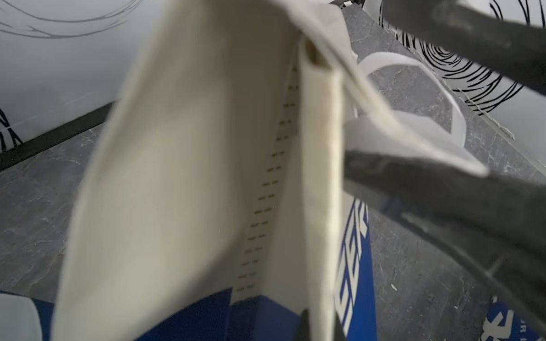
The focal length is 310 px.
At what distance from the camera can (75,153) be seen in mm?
400

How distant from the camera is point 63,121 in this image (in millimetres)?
441

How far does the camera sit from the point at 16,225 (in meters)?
0.36

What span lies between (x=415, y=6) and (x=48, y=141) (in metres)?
0.46

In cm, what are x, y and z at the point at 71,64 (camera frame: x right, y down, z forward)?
(-23.4, -11.9, 39.5)

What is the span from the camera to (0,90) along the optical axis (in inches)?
14.60

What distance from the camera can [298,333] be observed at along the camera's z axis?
8.2 cm

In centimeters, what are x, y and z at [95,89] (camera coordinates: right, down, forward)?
(-22.9, -10.1, 43.5)

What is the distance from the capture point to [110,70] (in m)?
0.43

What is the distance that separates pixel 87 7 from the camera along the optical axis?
358 mm

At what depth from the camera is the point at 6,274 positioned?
343 millimetres

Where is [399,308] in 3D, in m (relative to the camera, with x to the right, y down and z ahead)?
(0.152, 0.153, 0.358)

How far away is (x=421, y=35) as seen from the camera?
81mm
